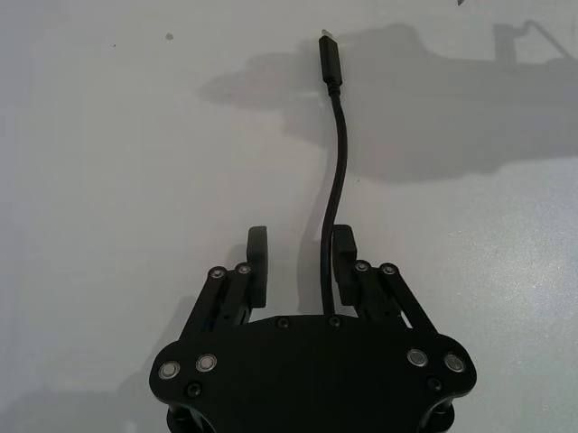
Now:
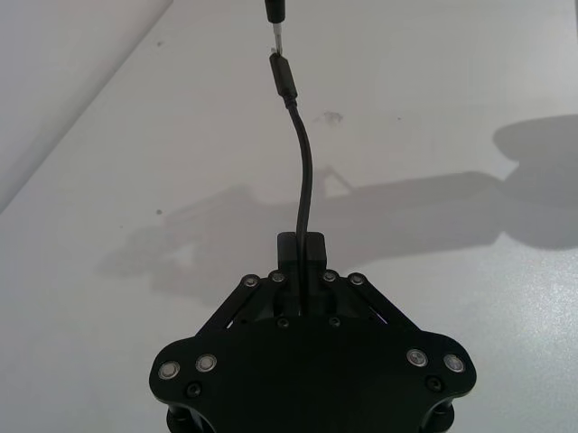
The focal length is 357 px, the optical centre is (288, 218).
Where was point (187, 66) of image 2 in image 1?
out of view
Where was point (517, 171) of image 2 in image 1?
out of view
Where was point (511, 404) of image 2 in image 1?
out of view
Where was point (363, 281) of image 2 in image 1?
on the gripper
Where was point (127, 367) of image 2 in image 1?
[112, 216]
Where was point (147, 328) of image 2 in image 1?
[146, 173]
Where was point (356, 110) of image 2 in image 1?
out of view
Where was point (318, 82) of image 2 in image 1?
out of view
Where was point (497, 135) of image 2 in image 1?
out of view
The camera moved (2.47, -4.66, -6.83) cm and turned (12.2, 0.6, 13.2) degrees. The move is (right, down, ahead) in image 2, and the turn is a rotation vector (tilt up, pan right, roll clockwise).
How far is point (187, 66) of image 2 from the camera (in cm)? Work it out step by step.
Match in image 1: out of view, so can't triangulate
Depth by eye ≈ 44.0 cm
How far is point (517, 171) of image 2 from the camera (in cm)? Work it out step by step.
Match in image 1: out of view, so can't triangulate
Depth by eye ≈ 29.4 cm
